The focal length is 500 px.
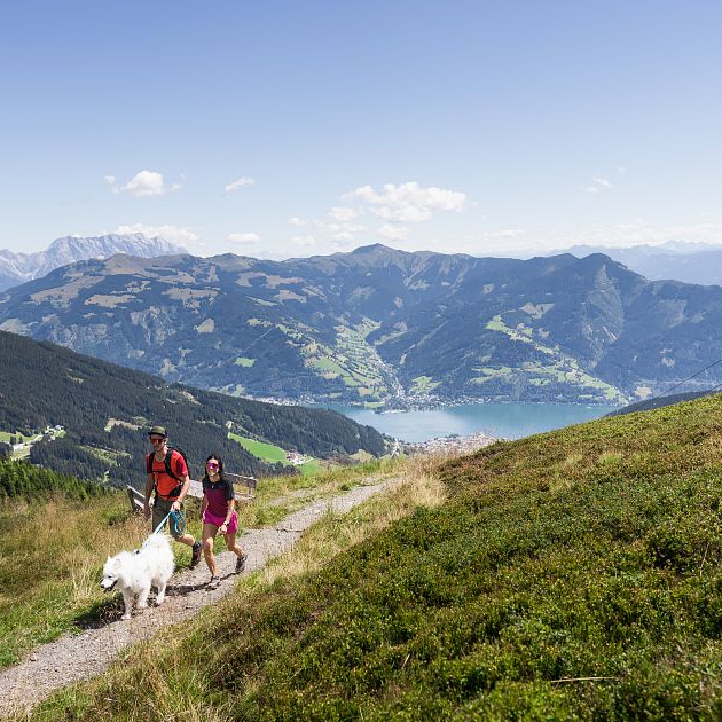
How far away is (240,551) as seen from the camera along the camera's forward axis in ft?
40.5

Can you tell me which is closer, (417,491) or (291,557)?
(291,557)

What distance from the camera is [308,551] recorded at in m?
12.9

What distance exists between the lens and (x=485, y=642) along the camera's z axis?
19.4 ft

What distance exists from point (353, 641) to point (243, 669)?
1705 millimetres

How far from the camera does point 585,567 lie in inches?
285

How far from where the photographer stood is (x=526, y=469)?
16263 mm

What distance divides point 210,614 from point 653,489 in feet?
30.4

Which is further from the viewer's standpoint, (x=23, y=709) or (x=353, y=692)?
(x=23, y=709)

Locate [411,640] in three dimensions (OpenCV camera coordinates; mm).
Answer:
(688, 3785, 6600)

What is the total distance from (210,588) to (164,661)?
13.8 ft

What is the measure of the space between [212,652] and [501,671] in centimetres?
464

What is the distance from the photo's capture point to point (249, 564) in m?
13.5

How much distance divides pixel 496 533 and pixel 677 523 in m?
3.16

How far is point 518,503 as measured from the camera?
11.8 meters

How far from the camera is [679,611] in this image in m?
5.65

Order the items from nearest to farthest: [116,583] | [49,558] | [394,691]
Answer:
[394,691]
[116,583]
[49,558]

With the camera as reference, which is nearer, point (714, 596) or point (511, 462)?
point (714, 596)

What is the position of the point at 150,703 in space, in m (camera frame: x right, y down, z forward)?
(-2.74, 4.47, 6.32)

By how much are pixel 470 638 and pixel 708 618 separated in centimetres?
269

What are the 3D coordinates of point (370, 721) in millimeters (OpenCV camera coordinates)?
(98, 3669, 4935)

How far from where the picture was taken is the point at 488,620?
646cm

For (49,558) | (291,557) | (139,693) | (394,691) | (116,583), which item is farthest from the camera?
(49,558)
